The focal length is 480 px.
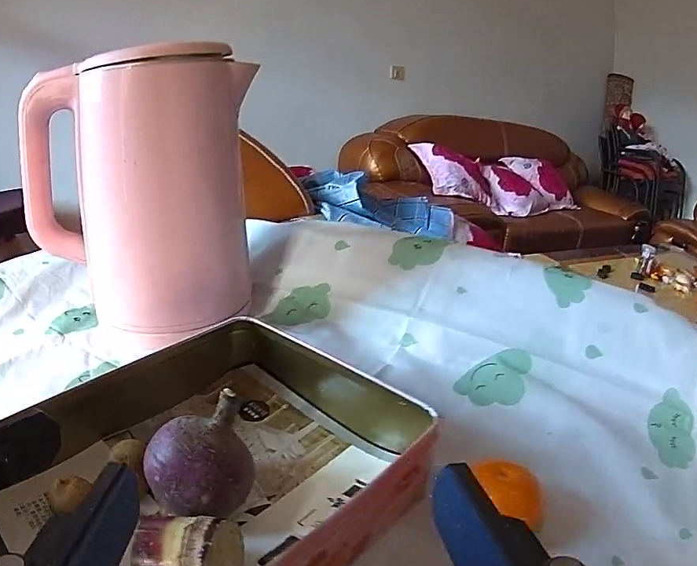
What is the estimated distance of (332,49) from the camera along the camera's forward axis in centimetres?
254.7

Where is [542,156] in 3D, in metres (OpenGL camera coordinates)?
(1.384, 0.914, -3.155)

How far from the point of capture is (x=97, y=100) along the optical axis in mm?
293

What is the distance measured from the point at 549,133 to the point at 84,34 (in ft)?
10.195

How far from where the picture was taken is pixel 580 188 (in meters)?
3.283

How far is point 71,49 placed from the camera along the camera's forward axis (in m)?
1.851

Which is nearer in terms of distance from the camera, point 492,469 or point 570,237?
point 492,469

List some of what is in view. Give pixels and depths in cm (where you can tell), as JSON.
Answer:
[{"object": "cloud-print tablecloth", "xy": [552, 350], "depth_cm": 34.4}, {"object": "purple round fruit", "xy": [199, 465], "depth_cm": 18.5}, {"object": "pink tin", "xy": [324, 516]}]

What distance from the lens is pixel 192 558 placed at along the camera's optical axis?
0.146 m

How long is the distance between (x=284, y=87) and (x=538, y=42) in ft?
7.157

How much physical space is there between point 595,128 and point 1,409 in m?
4.677

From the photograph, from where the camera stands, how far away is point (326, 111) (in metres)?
2.661

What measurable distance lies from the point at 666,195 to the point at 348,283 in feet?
12.963

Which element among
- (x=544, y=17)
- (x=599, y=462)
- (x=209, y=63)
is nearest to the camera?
(x=599, y=462)

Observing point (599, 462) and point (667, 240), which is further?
point (667, 240)

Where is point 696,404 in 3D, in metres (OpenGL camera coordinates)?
(0.269, -0.080, -0.289)

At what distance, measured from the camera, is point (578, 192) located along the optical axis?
3.179m

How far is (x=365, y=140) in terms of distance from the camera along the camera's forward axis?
2.645 metres
